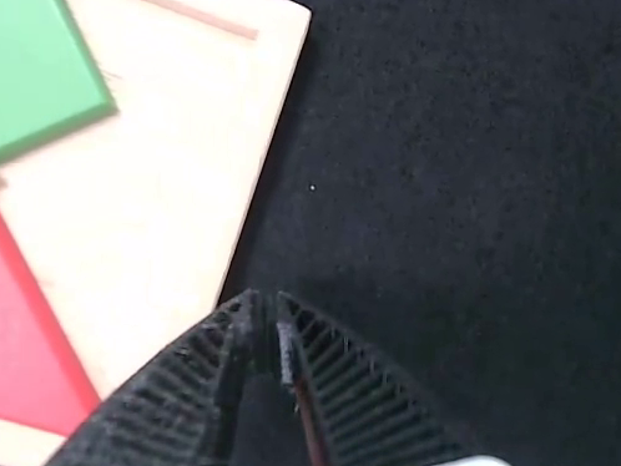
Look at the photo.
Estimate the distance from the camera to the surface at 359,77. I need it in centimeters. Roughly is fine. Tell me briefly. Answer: Roughly 14 cm.
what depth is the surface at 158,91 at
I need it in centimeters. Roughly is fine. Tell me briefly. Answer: Estimated at 14 cm.
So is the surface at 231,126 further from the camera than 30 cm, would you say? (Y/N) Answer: N
